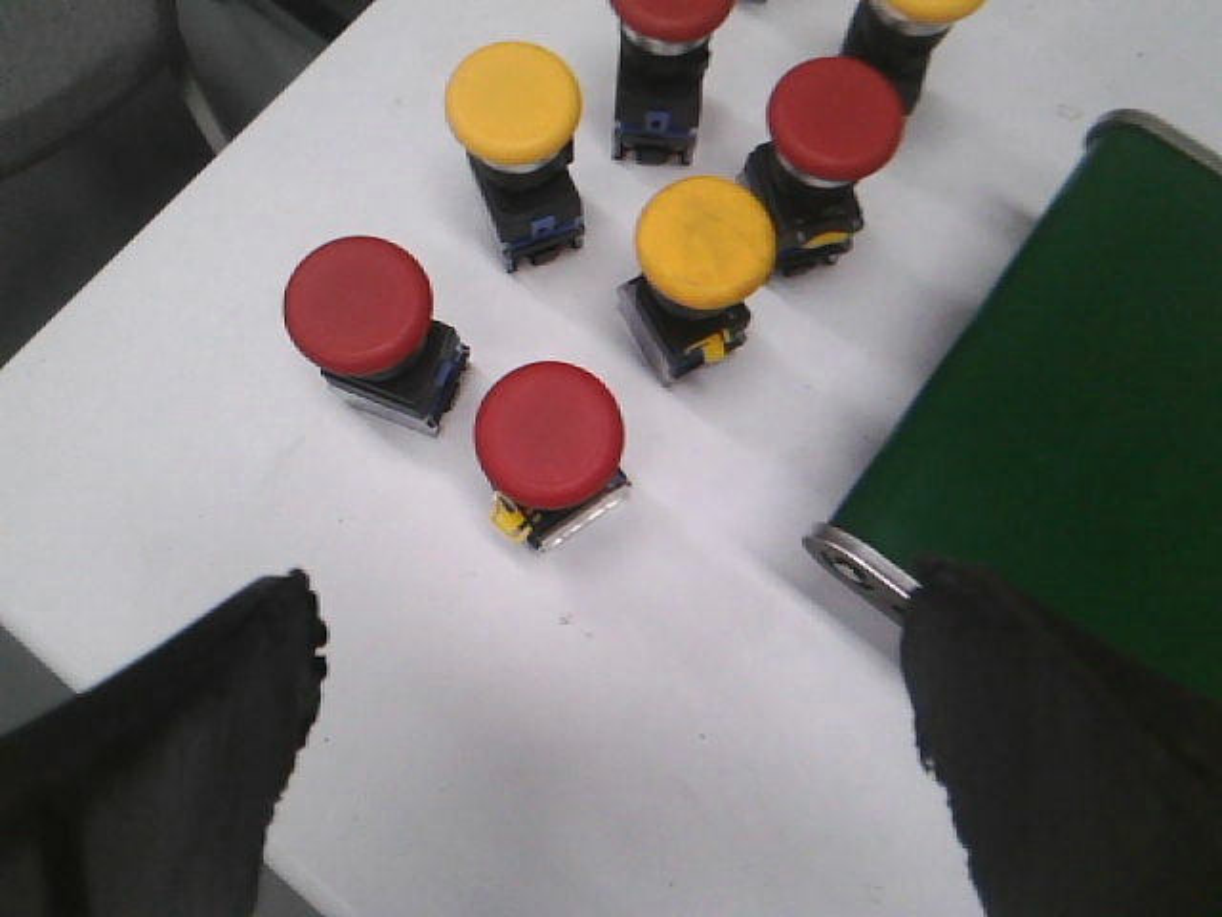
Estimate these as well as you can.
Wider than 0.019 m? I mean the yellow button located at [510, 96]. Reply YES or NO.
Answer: YES.
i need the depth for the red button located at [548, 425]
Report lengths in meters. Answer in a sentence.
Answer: In this image, the depth of the red button located at [548, 425] is roughly 0.237 m.
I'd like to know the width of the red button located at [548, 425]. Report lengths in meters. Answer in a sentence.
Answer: Side to side, the width of the red button located at [548, 425] is about 0.037 m.
